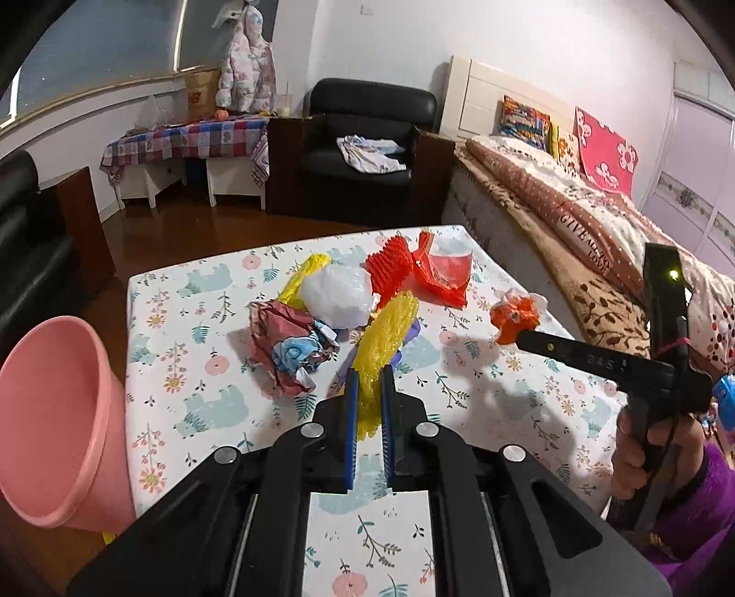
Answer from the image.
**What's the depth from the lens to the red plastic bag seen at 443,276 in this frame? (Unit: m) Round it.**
0.37

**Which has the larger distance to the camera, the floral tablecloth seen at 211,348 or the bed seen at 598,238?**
bed

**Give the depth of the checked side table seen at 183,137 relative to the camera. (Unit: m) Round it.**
1.13

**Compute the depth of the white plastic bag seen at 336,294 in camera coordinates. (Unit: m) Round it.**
0.23

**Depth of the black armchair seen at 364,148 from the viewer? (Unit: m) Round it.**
1.30

